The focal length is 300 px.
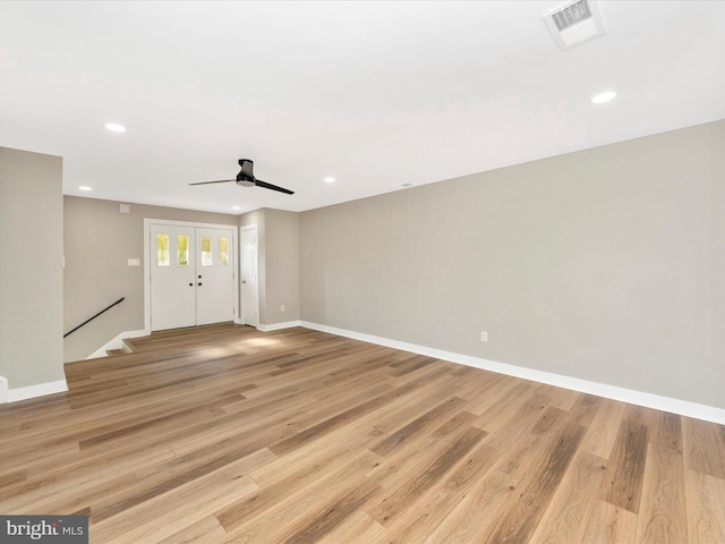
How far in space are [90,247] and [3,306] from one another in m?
2.85

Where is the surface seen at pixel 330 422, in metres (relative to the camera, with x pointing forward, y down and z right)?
(2.66, 1.35, -0.29)

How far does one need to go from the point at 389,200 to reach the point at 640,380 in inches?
157

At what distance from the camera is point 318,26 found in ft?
5.22

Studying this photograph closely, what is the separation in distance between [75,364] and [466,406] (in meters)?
5.20

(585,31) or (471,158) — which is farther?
(471,158)

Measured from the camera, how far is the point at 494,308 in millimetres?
3963

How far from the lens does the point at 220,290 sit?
7070mm

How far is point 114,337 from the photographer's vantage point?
18.6 feet

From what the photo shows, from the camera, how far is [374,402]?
3043 mm

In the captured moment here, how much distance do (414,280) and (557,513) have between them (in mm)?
3423

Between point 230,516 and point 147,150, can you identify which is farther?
point 147,150

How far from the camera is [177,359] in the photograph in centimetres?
443

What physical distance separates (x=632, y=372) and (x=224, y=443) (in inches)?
154

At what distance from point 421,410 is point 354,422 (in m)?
0.68

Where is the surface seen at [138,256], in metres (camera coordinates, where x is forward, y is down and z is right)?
(5.95, -0.31, -4.49)

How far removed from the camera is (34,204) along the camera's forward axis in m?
3.18

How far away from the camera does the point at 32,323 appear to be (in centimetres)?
317

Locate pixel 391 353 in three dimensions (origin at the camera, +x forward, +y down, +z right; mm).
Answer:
(4805, 1312, 468)

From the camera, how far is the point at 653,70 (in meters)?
1.97

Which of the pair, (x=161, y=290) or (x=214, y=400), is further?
(x=161, y=290)

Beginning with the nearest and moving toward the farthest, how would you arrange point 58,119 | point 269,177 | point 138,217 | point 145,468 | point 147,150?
point 145,468 < point 58,119 < point 147,150 < point 269,177 < point 138,217

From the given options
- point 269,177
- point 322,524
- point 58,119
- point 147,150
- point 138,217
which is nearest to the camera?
point 322,524
